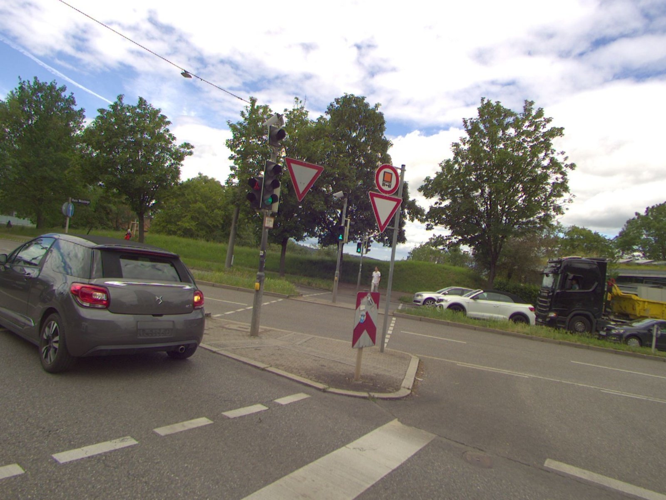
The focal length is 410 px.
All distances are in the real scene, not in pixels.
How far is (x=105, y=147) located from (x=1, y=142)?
62.5 feet

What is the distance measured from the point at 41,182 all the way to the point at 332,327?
124ft

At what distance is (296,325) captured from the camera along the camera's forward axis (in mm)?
10657

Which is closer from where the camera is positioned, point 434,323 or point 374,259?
point 434,323

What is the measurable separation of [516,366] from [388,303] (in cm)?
1263

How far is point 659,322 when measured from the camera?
16.2m

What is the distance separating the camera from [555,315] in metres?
19.3

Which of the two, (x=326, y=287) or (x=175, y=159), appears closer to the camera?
(x=326, y=287)

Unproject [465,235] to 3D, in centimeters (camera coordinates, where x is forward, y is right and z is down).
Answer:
(2336, 763, -78)

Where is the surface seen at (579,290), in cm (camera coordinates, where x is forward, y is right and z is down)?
(1932, 1186, 187)

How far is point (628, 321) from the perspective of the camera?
19.4 meters

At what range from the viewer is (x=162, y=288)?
4621 millimetres

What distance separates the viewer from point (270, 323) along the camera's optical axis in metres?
10.4

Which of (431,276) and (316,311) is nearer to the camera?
(316,311)

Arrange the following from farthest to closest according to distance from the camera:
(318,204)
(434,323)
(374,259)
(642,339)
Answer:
(374,259) → (318,204) → (642,339) → (434,323)

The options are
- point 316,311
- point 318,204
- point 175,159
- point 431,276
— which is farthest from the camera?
point 431,276

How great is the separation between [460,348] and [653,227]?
2282 inches

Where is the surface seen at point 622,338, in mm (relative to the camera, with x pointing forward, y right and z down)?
(16087, 11701, 3450)

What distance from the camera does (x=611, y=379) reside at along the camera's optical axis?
9845mm

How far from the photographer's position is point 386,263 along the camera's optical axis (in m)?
34.7

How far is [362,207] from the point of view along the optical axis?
28.0 metres

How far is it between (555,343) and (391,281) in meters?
17.5

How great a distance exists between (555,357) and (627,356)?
456cm
